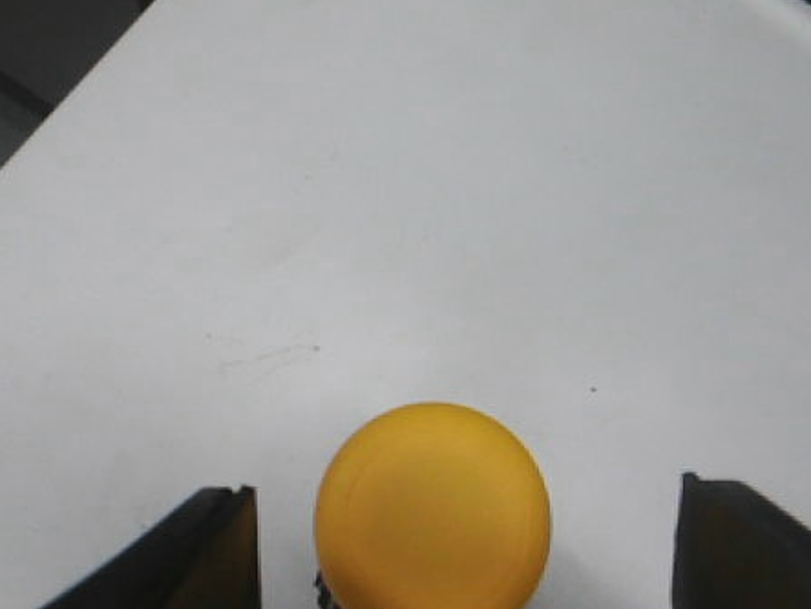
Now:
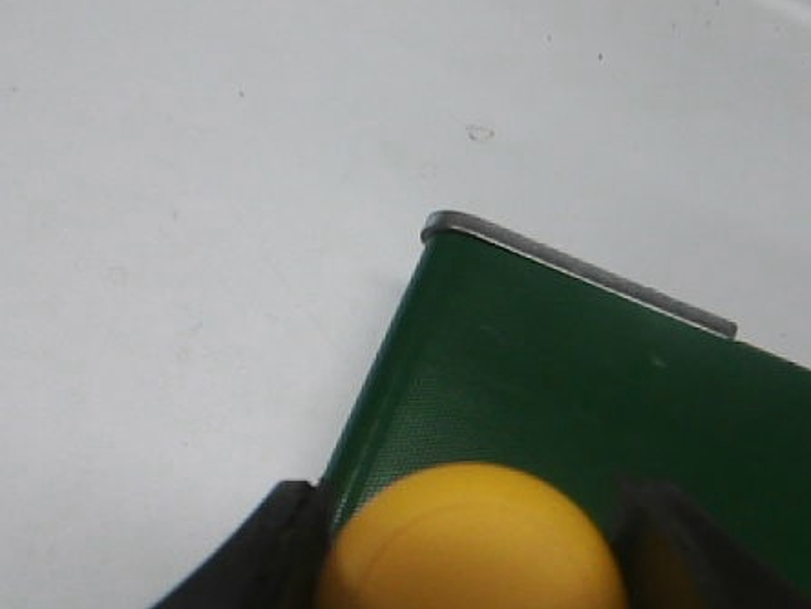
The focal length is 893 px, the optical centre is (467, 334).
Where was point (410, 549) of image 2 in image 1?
moved
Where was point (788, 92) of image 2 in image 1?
out of view
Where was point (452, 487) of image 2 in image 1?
moved
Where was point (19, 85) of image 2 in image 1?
[323, 345]
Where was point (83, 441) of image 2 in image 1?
out of view
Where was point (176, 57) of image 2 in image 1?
[516, 329]
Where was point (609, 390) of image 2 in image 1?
out of view
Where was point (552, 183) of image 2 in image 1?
out of view
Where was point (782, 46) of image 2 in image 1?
out of view
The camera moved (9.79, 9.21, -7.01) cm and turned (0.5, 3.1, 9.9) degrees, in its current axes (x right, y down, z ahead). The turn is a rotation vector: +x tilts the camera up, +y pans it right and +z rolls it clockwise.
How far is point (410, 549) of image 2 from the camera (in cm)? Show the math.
In image 1: it moved, so can't triangulate
Depth by eye: about 10.4 cm
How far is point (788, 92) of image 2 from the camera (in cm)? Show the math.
In image 1: out of view, so can't triangulate
Depth by eye: about 33.1 cm
